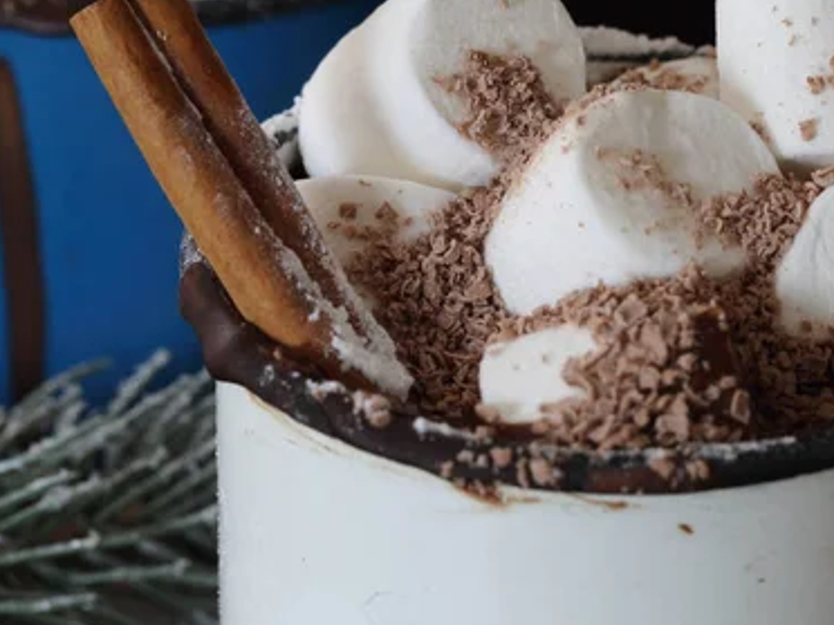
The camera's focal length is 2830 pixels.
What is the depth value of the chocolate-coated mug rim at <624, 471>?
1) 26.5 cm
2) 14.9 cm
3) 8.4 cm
1
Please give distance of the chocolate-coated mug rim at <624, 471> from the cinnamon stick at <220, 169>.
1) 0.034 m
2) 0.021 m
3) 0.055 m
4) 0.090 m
3
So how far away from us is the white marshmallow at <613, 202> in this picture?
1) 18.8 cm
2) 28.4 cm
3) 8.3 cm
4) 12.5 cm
2
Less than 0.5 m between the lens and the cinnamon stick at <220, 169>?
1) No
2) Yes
2
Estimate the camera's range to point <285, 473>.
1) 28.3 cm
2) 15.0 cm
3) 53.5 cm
1
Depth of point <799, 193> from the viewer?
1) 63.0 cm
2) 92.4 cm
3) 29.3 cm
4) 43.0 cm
3
